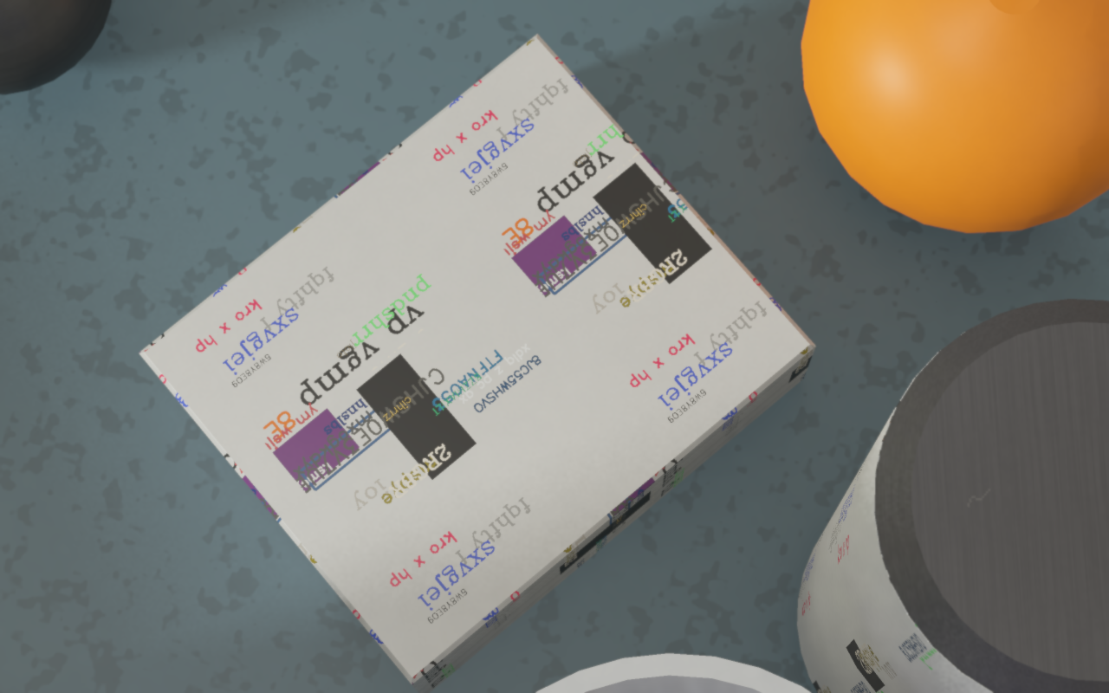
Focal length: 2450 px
[request] depth of point x=1099, y=80
Give it in centimeters.
[reply] 40.0
[request] From the camera, how far is the box at x=481, y=362 (centimeters)?
[reply] 41.7
[request] How far into the scene is point x=932, y=58, counting from the camera (centimeters)?
[reply] 39.9
[request] please estimate depth for point x=1045, y=533
Give it in centimeters.
[reply] 30.2
[request] Give an estimate of the distance between point x=478, y=404 and the box at x=481, y=362. Give it in centimeters.
[reply] 0.7
[request] What's the camera depth reading for point x=686, y=414 (centimeters)?
[reply] 41.5
